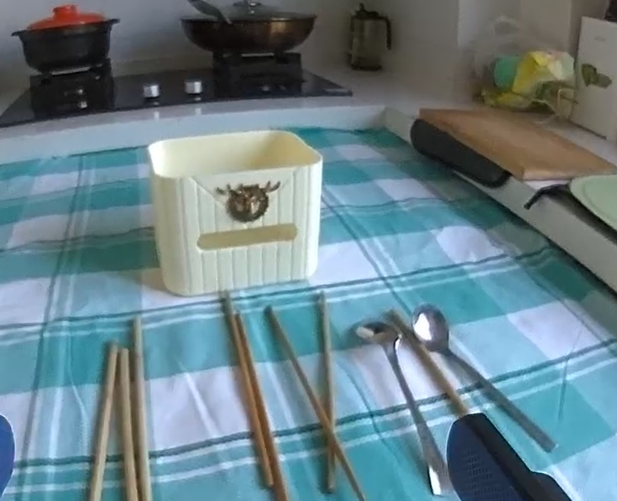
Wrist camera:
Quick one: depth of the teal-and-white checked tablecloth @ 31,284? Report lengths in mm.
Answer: approximately 496 mm
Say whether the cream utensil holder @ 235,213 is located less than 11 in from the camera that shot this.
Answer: no
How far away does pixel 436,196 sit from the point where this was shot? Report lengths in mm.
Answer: approximately 743 mm
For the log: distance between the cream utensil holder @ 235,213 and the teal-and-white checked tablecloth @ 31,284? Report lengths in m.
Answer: approximately 0.239 m
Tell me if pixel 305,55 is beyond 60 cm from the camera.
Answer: yes
